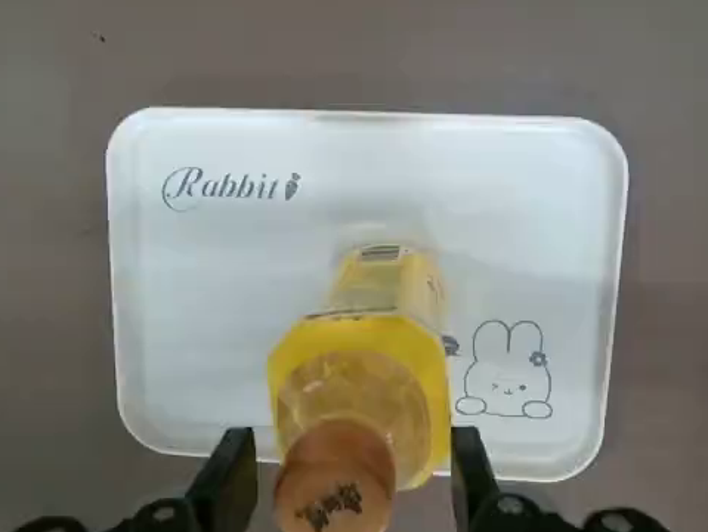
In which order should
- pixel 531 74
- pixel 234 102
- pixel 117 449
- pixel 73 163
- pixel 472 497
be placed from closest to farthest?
pixel 472 497 < pixel 531 74 < pixel 234 102 < pixel 73 163 < pixel 117 449

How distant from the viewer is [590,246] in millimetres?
326

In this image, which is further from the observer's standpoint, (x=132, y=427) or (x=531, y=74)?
(x=132, y=427)

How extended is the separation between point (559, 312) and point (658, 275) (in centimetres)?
6.1

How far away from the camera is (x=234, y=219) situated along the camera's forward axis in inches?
13.99

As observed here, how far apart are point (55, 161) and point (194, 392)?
0.170 m

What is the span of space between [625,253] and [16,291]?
38.6 centimetres

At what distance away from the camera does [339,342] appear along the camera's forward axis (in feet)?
0.594

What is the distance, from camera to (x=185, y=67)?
1.128 ft

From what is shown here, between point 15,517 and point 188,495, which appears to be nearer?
point 188,495

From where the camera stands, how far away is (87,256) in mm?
376

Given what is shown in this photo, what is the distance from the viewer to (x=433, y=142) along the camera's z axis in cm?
32.9

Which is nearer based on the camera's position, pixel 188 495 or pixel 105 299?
pixel 188 495

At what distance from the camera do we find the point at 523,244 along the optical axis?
33.2 centimetres

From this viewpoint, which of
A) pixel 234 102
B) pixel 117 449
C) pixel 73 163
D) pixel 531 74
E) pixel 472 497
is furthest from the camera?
pixel 117 449

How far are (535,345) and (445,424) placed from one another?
6.92 inches

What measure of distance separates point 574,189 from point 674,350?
116mm

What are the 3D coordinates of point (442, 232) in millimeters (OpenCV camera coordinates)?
(53, -20, 338)

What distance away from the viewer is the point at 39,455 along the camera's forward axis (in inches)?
16.08

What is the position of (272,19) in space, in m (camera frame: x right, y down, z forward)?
(-0.047, -0.144, 0.331)

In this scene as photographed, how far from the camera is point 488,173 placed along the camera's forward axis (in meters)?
0.327

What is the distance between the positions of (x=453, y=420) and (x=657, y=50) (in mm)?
248

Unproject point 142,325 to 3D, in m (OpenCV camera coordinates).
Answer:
(-0.135, 0.038, 0.377)
